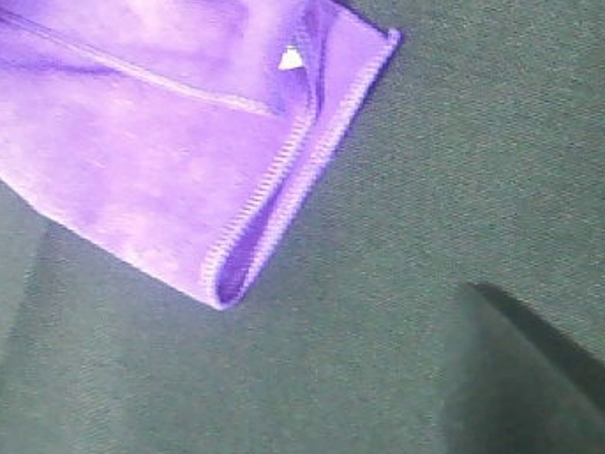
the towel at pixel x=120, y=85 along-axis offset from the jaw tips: 236 mm
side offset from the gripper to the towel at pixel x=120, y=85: 30 mm to the left
